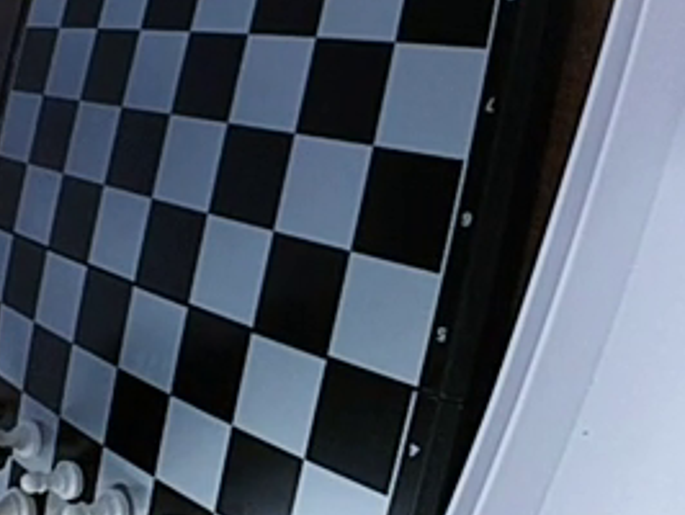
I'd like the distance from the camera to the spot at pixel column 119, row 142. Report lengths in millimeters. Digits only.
332
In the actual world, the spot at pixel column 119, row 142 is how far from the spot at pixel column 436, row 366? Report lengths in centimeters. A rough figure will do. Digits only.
17
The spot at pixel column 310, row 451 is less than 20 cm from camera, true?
No
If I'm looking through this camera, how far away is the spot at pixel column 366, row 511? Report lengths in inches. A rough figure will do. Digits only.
10
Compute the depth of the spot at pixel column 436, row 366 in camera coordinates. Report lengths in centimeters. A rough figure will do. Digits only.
24
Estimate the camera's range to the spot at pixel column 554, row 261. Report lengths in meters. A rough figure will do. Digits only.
0.19
